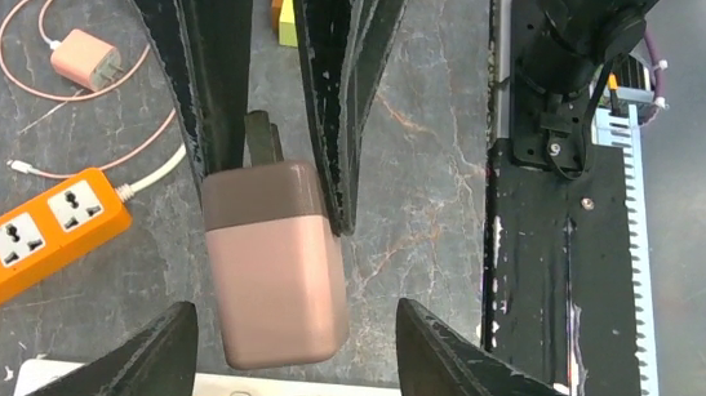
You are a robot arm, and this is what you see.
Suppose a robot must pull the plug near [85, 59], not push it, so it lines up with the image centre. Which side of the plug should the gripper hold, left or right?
right

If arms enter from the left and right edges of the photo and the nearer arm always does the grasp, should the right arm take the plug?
no

